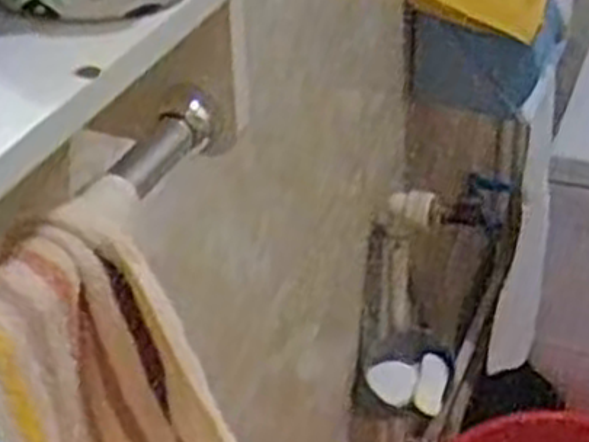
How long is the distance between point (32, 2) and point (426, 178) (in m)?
0.852

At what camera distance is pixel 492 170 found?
121.2 centimetres

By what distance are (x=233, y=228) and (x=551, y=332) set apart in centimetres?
72.5

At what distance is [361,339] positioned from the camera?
1.151 metres

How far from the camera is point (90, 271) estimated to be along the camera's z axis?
425 mm

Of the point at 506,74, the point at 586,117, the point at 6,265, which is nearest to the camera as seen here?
the point at 6,265

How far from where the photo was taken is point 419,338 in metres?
1.183

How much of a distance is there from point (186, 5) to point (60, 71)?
73 mm

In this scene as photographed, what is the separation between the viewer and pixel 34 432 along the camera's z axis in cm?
42.1

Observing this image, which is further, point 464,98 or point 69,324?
point 464,98

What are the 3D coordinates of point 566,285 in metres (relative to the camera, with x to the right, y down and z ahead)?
(0.360, 0.086, 1.426)

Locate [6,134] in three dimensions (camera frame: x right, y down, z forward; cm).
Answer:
(-8.9, -2.7, 35.4)

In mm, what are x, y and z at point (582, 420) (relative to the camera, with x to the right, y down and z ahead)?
(408, 284, 1527)

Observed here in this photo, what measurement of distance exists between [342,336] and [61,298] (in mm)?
731

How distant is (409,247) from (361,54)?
207 mm

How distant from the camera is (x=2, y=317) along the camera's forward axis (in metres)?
0.391

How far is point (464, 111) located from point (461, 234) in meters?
0.134

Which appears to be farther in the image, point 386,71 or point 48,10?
point 386,71

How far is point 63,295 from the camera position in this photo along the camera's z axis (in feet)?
1.369

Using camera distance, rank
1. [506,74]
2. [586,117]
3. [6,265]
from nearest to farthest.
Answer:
[6,265] < [506,74] < [586,117]

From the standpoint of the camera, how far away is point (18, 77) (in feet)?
1.265

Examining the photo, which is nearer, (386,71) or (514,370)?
(386,71)

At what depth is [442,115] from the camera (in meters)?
1.168
